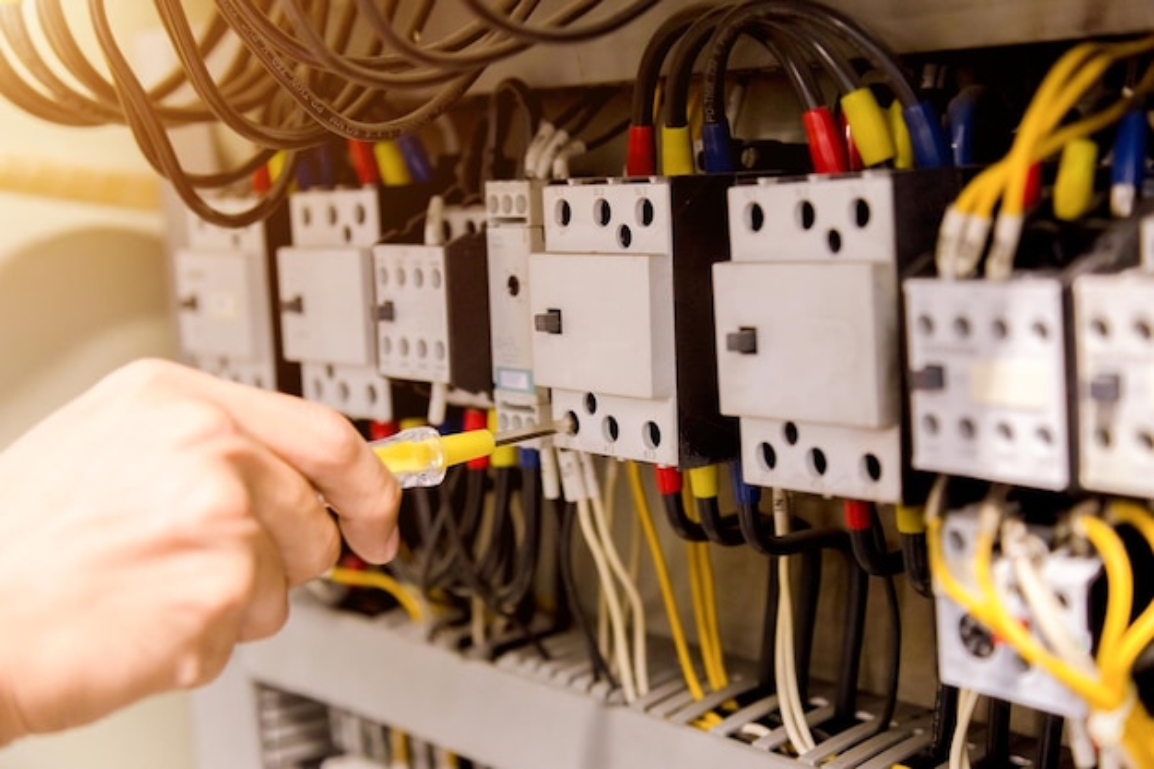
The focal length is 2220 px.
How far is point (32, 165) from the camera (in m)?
1.26
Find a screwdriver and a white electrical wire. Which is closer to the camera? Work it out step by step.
Screwdriver: at (450, 449), depth ≈ 88.2 cm
White electrical wire: at (786, 644), depth ≈ 99.4 cm
Compare the depths: 88.2 < 99.4
Answer: screwdriver
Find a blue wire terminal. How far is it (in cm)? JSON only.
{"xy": [1129, 161], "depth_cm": 81.2}
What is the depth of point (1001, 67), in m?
0.94
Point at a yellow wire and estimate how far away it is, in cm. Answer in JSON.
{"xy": [664, 581], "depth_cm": 105.9}
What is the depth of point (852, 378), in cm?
84.2
